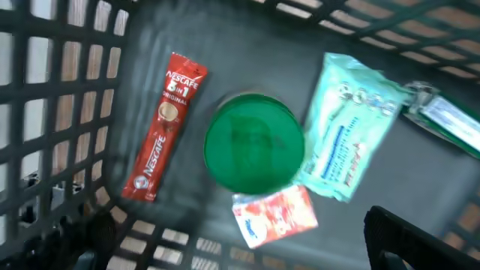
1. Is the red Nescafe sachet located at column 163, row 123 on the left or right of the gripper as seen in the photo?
left
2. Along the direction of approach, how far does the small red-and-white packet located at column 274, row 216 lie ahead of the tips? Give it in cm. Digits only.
11.9
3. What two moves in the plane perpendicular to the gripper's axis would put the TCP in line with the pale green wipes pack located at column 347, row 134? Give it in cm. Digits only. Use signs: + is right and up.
[+10.1, -2.7]
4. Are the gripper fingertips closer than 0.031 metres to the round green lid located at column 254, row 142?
No
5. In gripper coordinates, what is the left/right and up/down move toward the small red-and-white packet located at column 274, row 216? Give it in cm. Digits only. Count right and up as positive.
[+3.5, -11.4]
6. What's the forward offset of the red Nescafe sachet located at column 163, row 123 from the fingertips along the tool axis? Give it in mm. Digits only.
149
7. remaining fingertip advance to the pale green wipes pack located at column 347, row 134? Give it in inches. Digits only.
5.3
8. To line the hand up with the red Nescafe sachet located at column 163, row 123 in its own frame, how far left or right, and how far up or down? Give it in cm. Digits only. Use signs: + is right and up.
[-7.5, -2.2]
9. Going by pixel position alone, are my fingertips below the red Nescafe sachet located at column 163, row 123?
Yes
